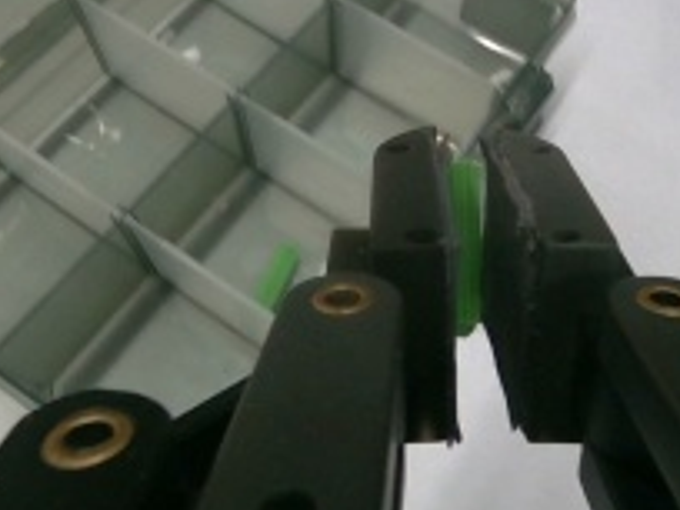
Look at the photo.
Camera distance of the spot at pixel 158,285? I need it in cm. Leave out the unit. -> 23
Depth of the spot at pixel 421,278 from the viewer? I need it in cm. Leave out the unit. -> 8
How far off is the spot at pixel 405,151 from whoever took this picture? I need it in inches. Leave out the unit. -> 4
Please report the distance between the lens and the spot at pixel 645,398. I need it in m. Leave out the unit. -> 0.07
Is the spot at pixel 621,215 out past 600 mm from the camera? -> No.
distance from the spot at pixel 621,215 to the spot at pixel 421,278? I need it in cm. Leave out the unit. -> 19
